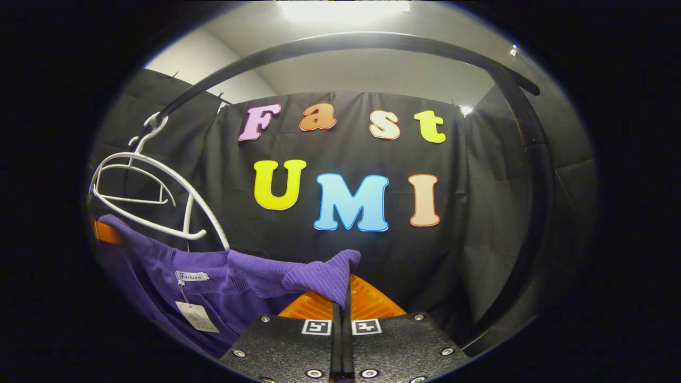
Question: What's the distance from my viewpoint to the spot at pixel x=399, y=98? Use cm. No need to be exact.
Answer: It's about 91 centimeters away.

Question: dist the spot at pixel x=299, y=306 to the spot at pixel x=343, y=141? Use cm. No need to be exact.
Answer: Straight line: 92 centimeters.

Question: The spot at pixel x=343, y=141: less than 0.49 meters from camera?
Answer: No

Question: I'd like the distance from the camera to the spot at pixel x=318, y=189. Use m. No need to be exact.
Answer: I'd say 0.88 meters.

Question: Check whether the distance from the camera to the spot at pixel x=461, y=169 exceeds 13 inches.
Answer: Yes

